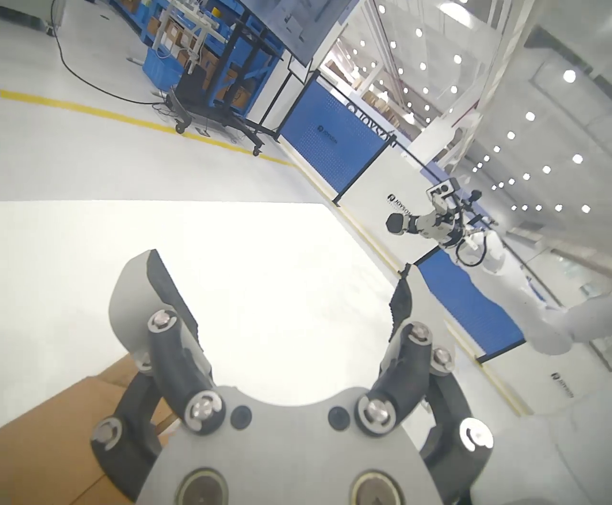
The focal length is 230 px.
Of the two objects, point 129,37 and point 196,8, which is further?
point 129,37

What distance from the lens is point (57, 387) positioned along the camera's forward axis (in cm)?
16.1

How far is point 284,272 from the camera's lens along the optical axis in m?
0.474

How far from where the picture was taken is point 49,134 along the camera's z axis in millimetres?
1042

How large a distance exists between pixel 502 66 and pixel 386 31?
2.550 meters

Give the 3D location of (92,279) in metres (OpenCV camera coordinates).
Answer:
(-0.207, 0.023, 0.227)

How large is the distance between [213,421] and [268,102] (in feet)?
12.381

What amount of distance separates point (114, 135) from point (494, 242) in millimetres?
1925

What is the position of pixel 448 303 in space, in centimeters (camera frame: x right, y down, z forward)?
(207.1, 62.5, 297.6)

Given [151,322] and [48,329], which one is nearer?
[151,322]

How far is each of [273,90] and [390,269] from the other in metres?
2.916

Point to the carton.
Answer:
[48, 431]

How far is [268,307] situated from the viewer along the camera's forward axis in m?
0.380

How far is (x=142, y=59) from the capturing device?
2.524 m

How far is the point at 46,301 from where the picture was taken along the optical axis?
18.9 centimetres

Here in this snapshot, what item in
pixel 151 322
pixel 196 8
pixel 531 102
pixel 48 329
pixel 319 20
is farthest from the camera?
pixel 531 102

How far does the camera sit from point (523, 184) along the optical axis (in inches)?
205.70

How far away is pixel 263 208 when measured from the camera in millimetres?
597
